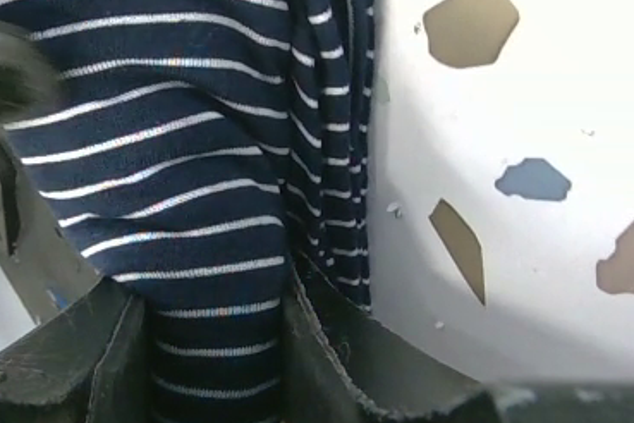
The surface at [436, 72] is 0.0 cm above the work surface.
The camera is 8.5 cm above the work surface.
